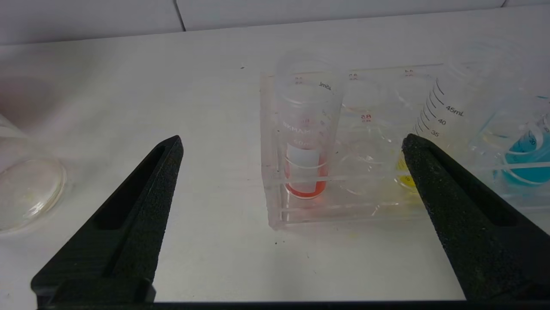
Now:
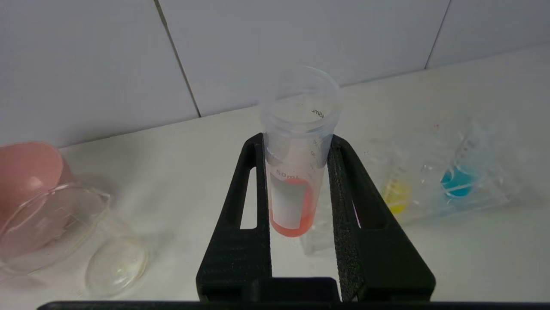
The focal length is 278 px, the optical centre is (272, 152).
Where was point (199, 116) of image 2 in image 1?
[183, 30]
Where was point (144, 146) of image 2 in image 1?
[106, 55]
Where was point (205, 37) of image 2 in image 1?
out of view
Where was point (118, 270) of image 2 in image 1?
[22, 199]
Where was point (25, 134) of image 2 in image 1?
out of view
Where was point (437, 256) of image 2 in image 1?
hidden
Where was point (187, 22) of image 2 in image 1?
out of view
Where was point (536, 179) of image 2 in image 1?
out of view
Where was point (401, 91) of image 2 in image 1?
[459, 32]
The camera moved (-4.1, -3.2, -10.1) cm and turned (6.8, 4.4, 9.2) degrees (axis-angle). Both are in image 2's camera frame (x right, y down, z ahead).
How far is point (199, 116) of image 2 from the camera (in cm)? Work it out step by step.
Same point in image 1: (183, 30)
Lens distortion: small
Corrected for the turn = (183, 30) rotated by (-6.8, -4.4, -9.2) degrees = (147, 81)
Shift in x = 147 − 199 = -52 px
Pixels from centre = 147 − 272 = -125 px
Depth = (focal length × move right − pixels from centre × move ahead) / shift = (278 × (-4.1) − (-125) × (-10.1)) / (-52) = (-1139.8 − 1262.5) / (-52) = -2402.3 / (-52) = 46.2 cm
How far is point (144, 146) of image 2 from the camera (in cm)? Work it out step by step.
Same point in image 1: (106, 55)
Lens distortion: small
Corrected for the turn = (106, 55) rotated by (-6.8, -4.4, -9.2) degrees = (70, 116)
Shift in x = 70 − 144 = -74 px
Pixels from centre = 70 − 272 = -202 px
Depth = (focal length × move right − pixels from centre × move ahead) / shift = (278 × (-4.1) − (-202) × (-10.1)) / (-74) = (-1139.8 − 2040.2) / (-74) = -3180 / (-74) = 43.0 cm
